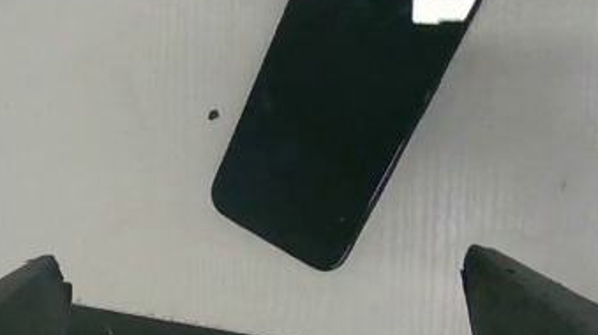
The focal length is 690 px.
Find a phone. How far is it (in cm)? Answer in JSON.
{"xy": [385, 0], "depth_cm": 26.8}
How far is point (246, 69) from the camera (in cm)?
30.2
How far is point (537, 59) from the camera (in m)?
0.261
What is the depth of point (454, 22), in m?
0.262
